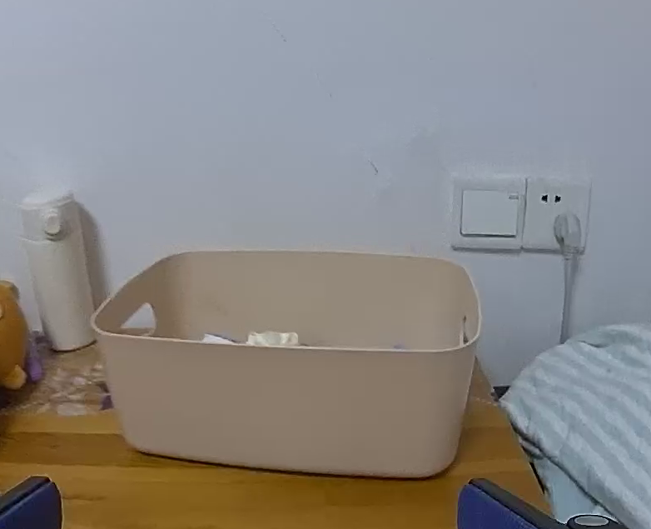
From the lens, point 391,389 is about 41.5 centimeters away.
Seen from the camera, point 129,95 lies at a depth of 64.7 centimeters.
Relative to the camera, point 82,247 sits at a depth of 65.8 centimeters.
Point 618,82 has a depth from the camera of 66.6 centimeters.
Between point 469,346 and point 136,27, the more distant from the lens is point 136,27.
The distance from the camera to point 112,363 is 44.5 centimeters.
